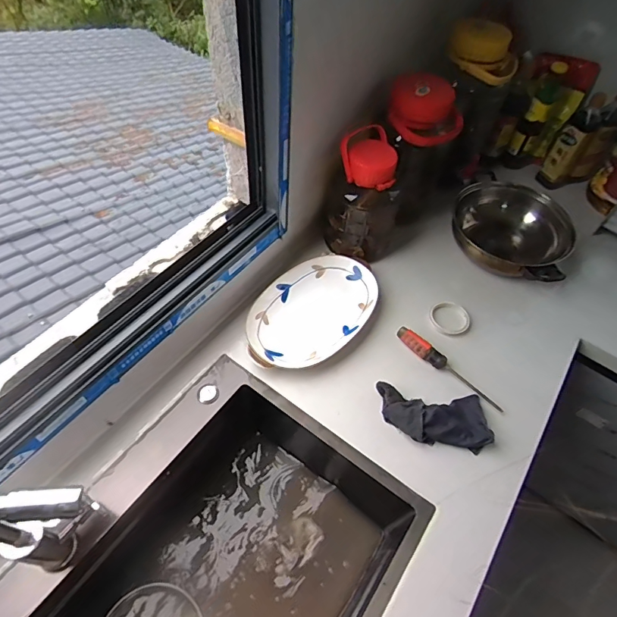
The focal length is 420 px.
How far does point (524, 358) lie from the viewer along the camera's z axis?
3.578 feet

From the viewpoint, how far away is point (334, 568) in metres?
0.75

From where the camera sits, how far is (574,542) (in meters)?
1.38

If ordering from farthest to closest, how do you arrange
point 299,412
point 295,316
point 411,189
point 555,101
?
point 555,101
point 411,189
point 295,316
point 299,412

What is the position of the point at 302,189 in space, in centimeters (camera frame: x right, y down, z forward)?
(-2.6, -47.9, 171.2)

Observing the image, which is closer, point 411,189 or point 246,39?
point 246,39

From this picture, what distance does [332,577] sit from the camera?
746mm

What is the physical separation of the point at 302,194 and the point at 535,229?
3.094 ft

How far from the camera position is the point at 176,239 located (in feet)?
2.77

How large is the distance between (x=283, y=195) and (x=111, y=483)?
561 mm

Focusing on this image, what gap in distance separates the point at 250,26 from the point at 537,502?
152.6 cm

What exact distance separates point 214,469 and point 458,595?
0.47 meters

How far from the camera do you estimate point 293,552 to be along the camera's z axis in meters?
0.75

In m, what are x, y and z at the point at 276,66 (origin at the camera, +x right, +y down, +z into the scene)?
(-0.046, -0.346, 0.605)

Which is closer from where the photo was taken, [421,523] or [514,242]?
[421,523]

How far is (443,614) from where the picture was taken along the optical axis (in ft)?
1.91

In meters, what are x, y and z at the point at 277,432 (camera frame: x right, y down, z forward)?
(-0.062, 0.251, 0.860)

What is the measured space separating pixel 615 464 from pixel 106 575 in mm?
1175

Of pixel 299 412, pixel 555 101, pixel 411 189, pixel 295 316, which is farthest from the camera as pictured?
pixel 555 101

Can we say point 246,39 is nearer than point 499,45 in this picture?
Yes

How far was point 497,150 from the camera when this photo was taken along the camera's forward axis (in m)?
1.16

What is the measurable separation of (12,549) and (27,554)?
0.02m

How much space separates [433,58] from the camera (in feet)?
3.06
